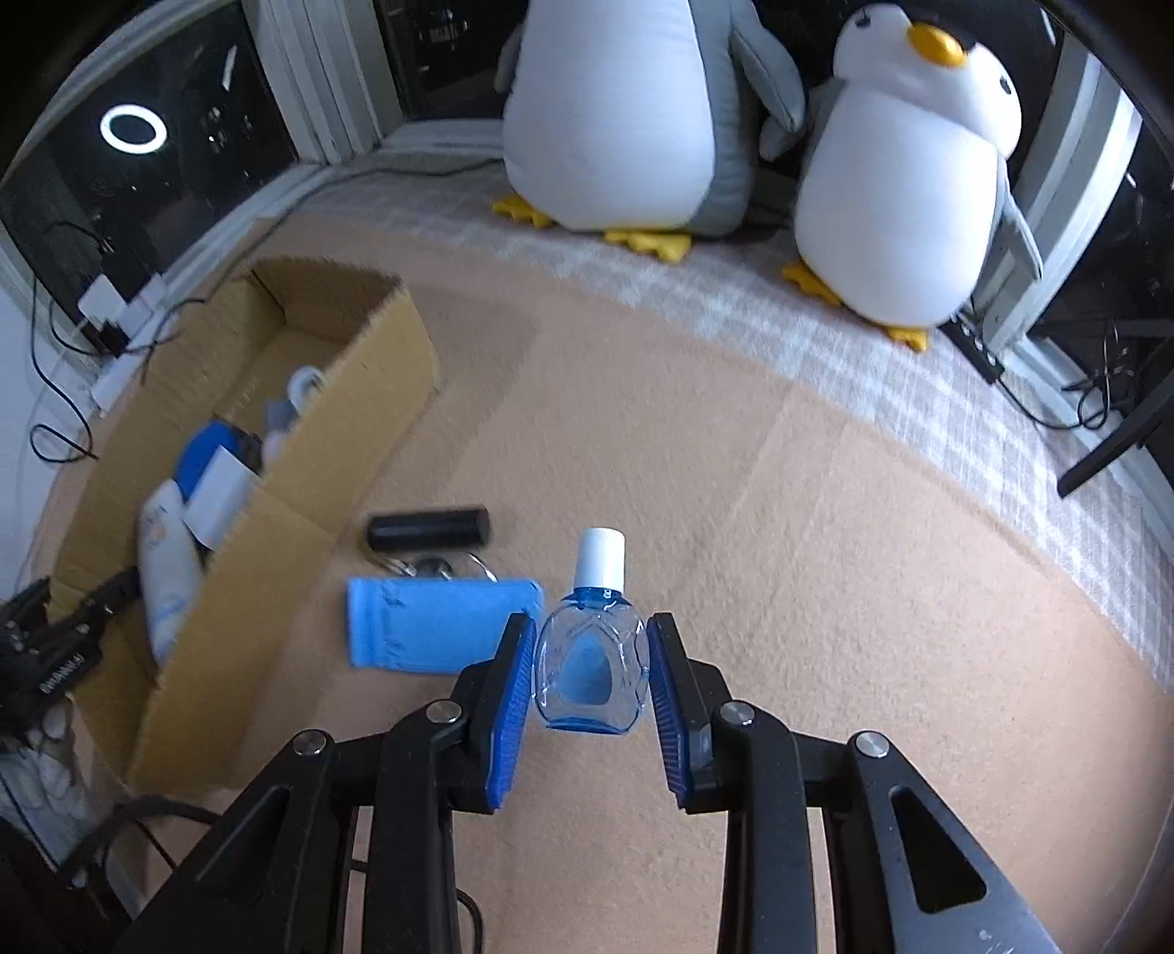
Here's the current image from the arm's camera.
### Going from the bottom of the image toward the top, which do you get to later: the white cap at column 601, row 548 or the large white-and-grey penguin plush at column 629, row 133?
the large white-and-grey penguin plush

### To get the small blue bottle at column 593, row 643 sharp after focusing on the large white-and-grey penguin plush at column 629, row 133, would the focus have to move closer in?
yes

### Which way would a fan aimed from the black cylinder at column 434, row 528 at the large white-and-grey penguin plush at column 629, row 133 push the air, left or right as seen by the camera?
right

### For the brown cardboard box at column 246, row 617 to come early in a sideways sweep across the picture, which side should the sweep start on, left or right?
left

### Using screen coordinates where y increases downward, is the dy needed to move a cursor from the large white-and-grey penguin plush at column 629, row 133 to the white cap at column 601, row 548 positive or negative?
positive

